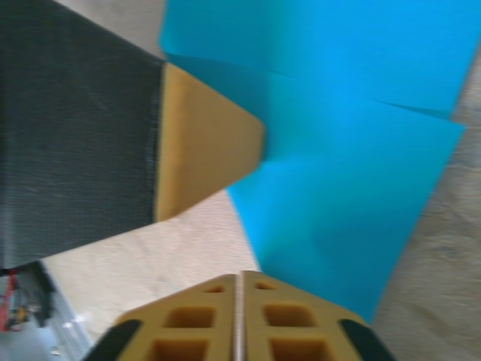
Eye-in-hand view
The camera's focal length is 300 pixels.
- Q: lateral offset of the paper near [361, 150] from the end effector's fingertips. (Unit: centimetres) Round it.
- Right by 3 centimeters.
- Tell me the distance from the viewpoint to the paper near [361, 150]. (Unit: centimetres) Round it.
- Approximately 8 centimeters.
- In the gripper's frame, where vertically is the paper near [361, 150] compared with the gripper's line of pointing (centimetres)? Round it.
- Up by 4 centimeters.
